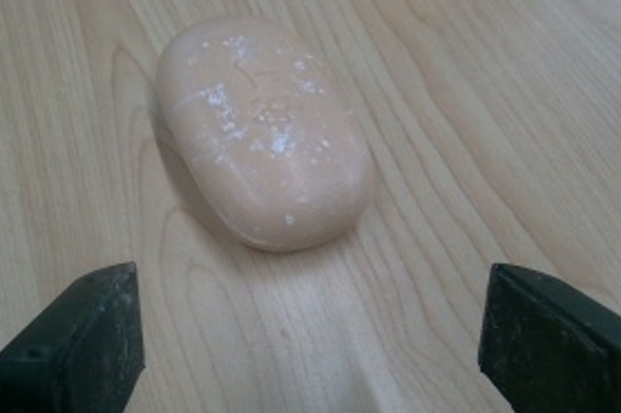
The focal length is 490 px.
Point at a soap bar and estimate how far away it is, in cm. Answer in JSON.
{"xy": [273, 148], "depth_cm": 14.1}
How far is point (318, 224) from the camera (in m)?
0.14
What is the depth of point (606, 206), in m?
0.18
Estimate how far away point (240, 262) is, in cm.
15.5
